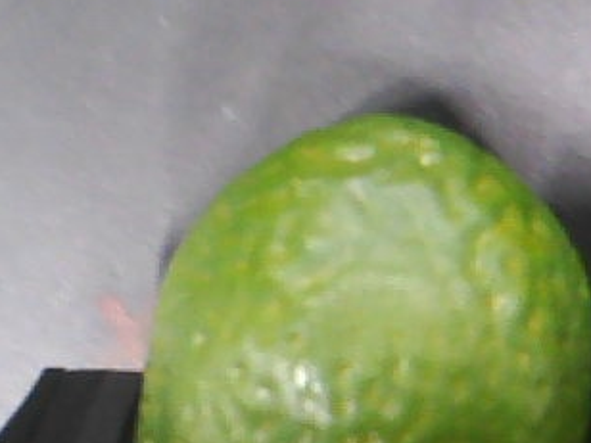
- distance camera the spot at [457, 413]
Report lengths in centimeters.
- Estimated at 8.9 centimeters.
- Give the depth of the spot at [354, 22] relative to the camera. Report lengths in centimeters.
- 12.2 centimeters or so.
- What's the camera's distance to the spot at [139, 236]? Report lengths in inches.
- Roughly 5.3 inches from the viewpoint.
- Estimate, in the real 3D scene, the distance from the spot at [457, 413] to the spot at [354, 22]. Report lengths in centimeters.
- Close to 5.6 centimeters.
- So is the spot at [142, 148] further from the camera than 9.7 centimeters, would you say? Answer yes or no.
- Yes.
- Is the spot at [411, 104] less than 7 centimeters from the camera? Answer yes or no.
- No.
